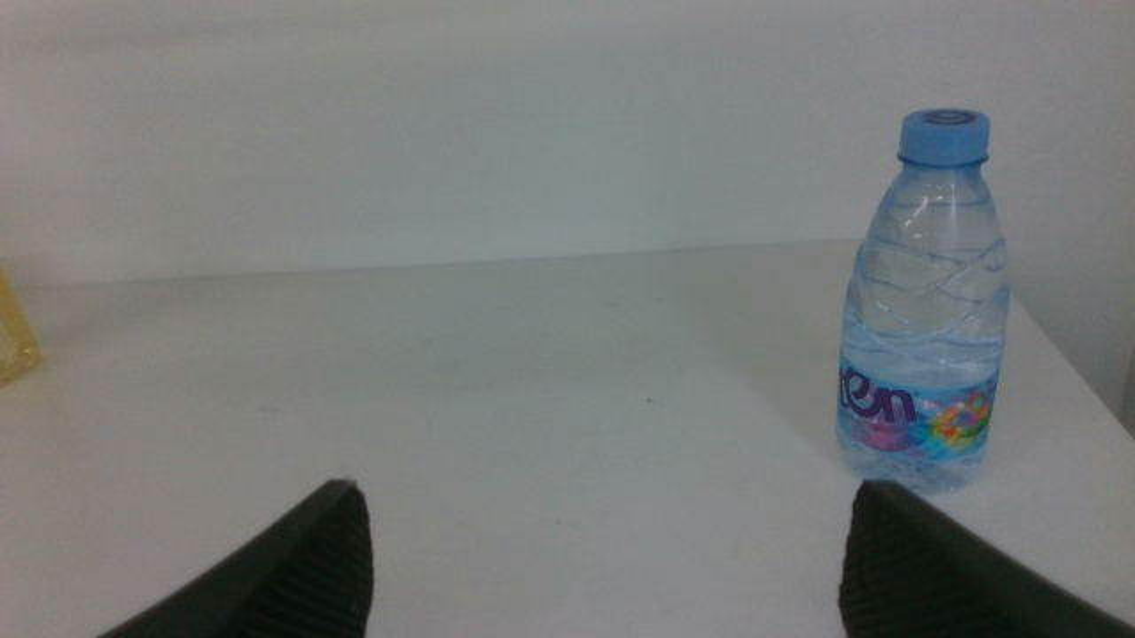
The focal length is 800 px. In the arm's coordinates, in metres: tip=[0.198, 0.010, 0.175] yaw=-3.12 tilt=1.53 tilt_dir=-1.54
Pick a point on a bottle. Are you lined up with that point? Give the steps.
Bottle: at (928, 289)
Going straight down, the gripper lands: below the image
Offset right in the image ≈ 0.128 m
Offset up in the image ≈ 0.199 m
Image right, in the arm's axes = (cos(yaw), sin(yaw)) = (cos(-3.12), sin(-3.12)) = (-1.000, -0.022)
Image up, in the arm's axes = (-sin(yaw), cos(yaw)) = (0.022, -1.000)
Move = offset right * image right + offset up * image up = 0.128 * (-1.000, -0.022) + 0.199 * (0.022, -1.000) = (-0.124, -0.202) m
Target = tip + move = (0.198, 0.010) + (-0.124, -0.202) = (0.074, -0.192) m
Distance to move = sqrt((-0.124)^2 + (-0.202)^2) = 0.237 m
Lined up (within 0.02 m)? 0.237 >= 0.02, so no
